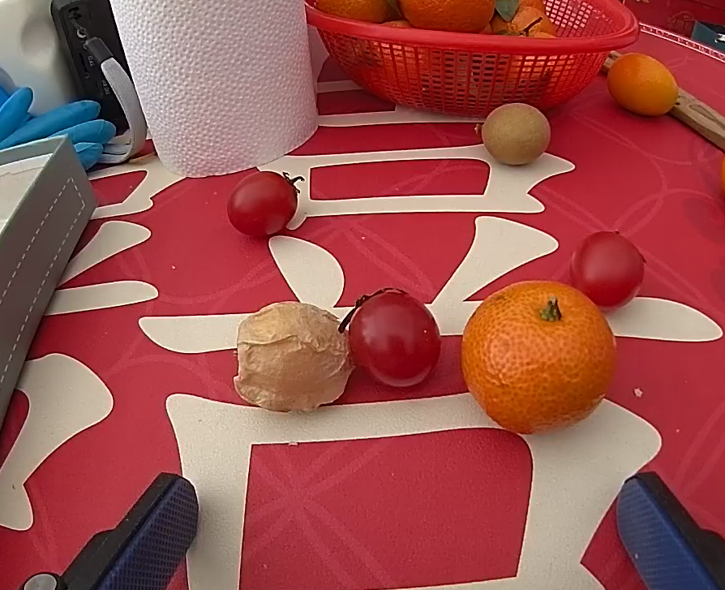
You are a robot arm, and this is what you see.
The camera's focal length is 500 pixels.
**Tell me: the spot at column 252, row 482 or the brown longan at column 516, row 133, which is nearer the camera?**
The spot at column 252, row 482

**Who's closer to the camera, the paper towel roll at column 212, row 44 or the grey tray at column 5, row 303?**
The grey tray

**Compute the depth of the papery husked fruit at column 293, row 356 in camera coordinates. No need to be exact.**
11 cm

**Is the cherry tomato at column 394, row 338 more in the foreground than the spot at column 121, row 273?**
Yes

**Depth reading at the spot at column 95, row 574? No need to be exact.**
7 cm

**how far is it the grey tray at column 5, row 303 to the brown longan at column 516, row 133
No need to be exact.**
18 cm

